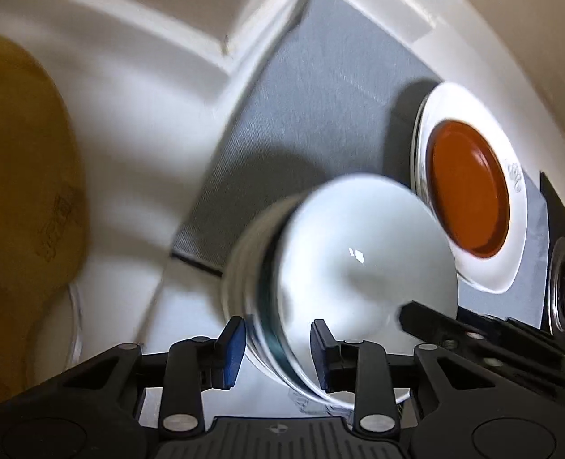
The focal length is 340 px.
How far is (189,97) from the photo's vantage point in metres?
0.20

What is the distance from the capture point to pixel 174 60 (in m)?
0.17

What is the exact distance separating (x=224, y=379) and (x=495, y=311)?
0.36m

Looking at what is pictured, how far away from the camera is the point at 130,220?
189 mm

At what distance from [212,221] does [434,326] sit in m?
0.14

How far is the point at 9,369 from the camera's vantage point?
136 mm

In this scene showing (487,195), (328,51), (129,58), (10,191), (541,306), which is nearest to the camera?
(10,191)

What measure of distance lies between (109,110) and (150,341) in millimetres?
149

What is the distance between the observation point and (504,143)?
329 mm

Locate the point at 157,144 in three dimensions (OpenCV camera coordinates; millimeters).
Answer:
(-80, -55, 201)

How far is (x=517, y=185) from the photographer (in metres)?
0.34

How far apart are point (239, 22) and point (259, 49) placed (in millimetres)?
58

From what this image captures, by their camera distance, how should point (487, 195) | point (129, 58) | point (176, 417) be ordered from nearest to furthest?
point (176, 417) → point (129, 58) → point (487, 195)

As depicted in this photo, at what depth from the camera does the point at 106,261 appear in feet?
0.59

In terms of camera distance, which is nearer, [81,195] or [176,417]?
[176,417]

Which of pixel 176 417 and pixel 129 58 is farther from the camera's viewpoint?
pixel 129 58

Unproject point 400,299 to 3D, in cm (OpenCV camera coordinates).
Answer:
(6.6, 3.9, 17.8)

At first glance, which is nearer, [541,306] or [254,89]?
[254,89]

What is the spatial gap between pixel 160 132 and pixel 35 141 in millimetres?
83

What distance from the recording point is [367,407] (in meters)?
0.06

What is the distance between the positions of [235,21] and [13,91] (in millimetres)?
150

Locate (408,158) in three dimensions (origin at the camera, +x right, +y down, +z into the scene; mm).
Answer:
(114, -65, 287)

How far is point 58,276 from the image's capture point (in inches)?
6.23
